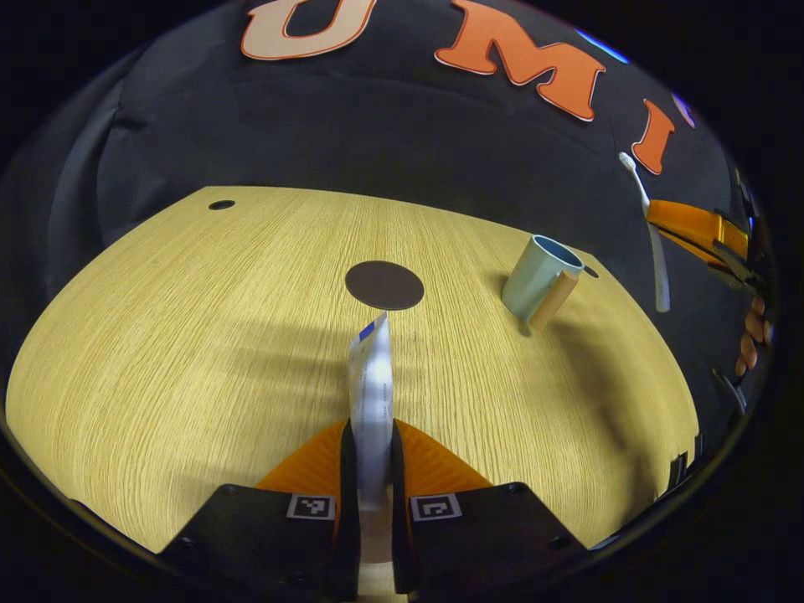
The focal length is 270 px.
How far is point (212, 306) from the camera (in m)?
0.24
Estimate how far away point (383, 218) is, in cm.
46.8
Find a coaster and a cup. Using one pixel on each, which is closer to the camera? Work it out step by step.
Coaster: pixel (384, 286), depth ≈ 30.9 cm
Cup: pixel (539, 272), depth ≈ 25.7 cm
Comparison: 25.7 < 30.9
Closer: cup
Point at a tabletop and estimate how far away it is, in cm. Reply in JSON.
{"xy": [171, 336], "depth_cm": 19.9}
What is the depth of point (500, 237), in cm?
49.2
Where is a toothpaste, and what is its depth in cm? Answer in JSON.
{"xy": [371, 376], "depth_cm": 13.4}
